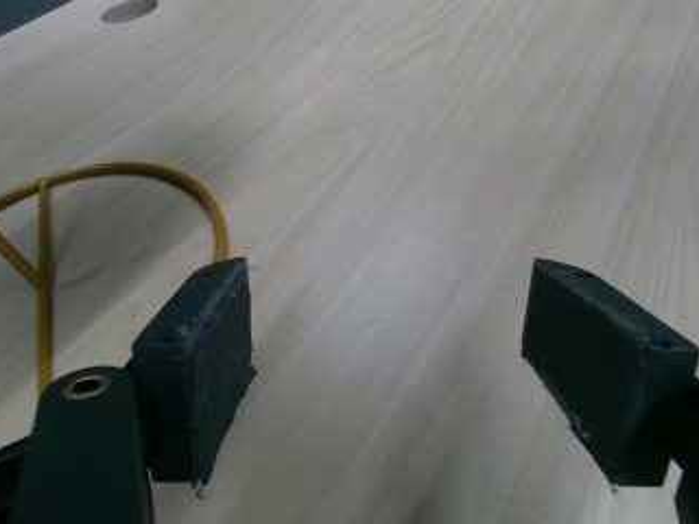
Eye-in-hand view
The point at (x=575, y=221) sits 19 centimetres from the camera.
From the look of it, the point at (x=337, y=306) is 18 centimetres from the camera.
Comparing the point at (x=457, y=302) and the point at (x=64, y=134), the smaller distance from the camera belongs to the point at (x=457, y=302).
